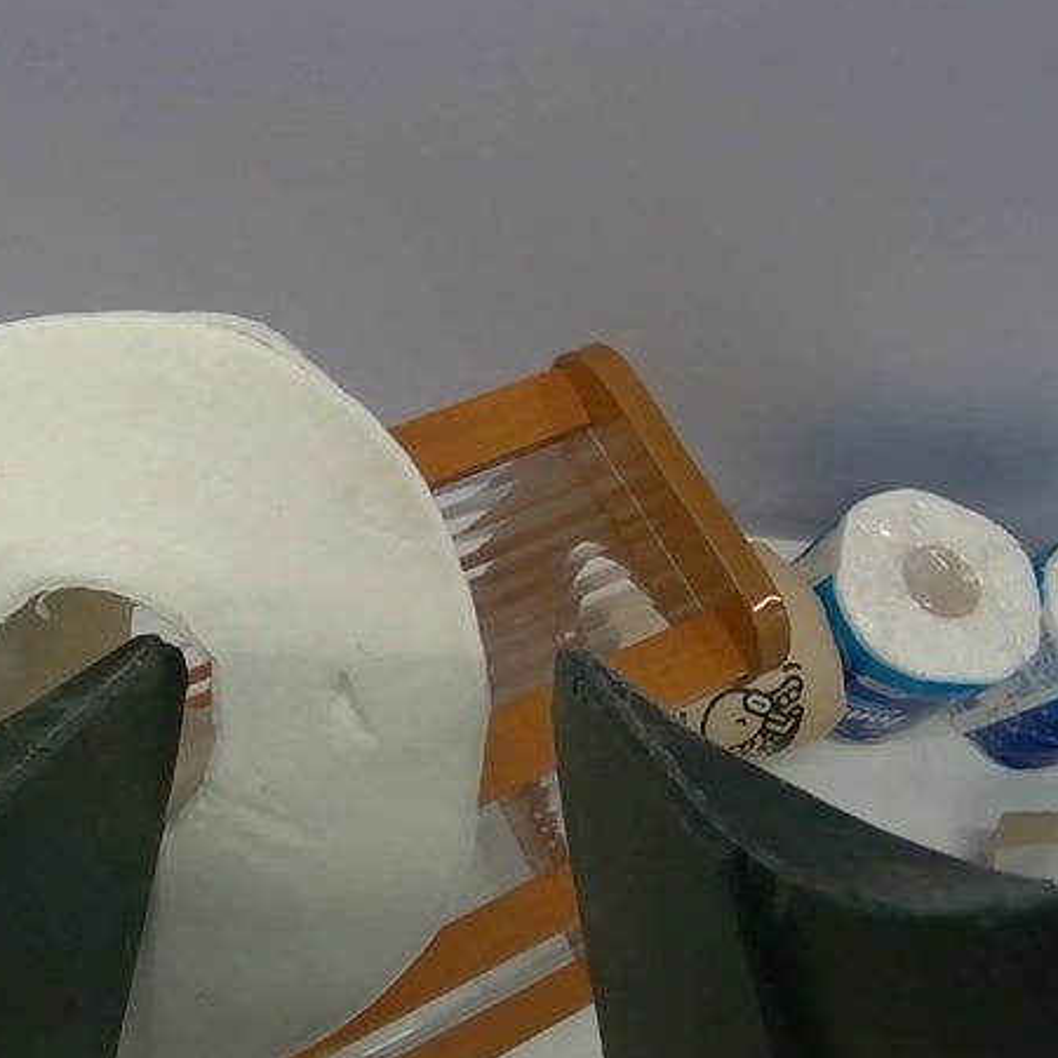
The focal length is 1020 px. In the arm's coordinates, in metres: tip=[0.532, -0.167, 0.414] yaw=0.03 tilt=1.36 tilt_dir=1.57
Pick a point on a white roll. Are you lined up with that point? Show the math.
White roll: pixel (114, 452)
Going straight down, the gripper lands at: (361, 664)
Gap right in the image ≈ -0.034 m
Gap up in the image ≈ 0.017 m
Image right, in the arm's axes = (cos(yaw), sin(yaw)) = (cos(0.03), sin(0.03)) = (1.000, 0.030)
Image up, in the arm's axes = (-sin(yaw), cos(yaw)) = (-0.030, 1.000)
Move = gap right · image right + gap up · image up = -0.034 · (1.000, 0.030) + 0.017 · (-0.030, 1.000) = (-0.035, 0.016) m
New position = tip + move = (0.532, -0.167) + (-0.035, 0.016) = (0.497, -0.151) m
Distance to move = √((-0.035)² + 0.016²) = 0.038 m
Lined up (within 0.02 m)? 0.038 ≥ 0.02, so no
